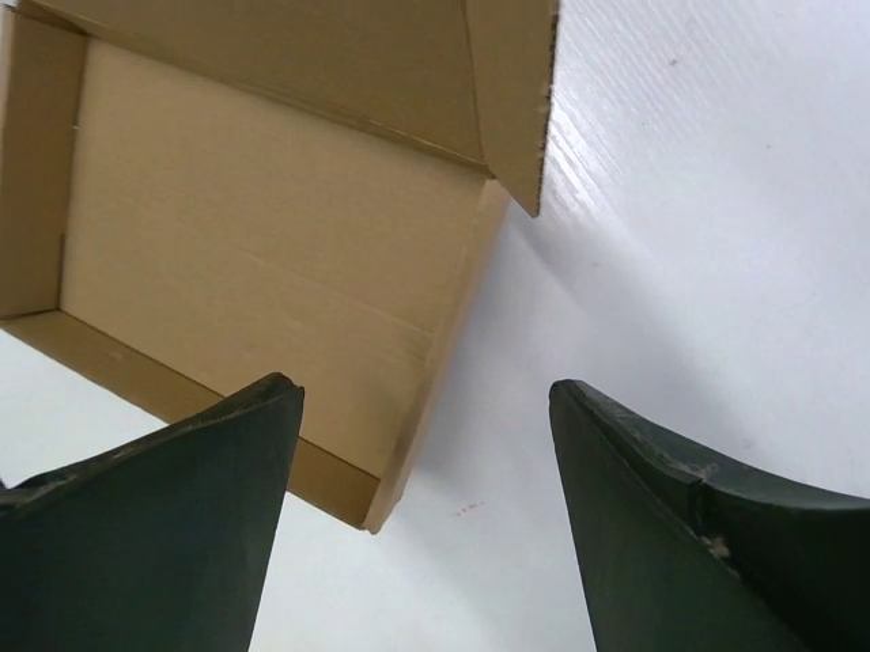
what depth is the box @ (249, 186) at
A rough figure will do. about 0.22 m
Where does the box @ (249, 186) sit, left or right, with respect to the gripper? left
